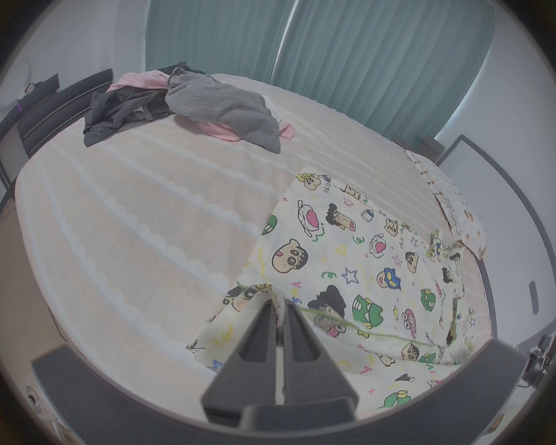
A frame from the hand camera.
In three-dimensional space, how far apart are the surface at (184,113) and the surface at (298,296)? I get 0.379 meters.
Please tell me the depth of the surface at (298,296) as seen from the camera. The camera is 0.153 meters from the surface at (298,296).
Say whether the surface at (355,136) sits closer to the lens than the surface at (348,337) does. no
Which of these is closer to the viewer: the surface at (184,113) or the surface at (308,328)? The surface at (308,328) is the nearer one.
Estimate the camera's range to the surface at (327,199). I'd say 0.267 meters.
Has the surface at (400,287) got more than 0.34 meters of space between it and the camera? no
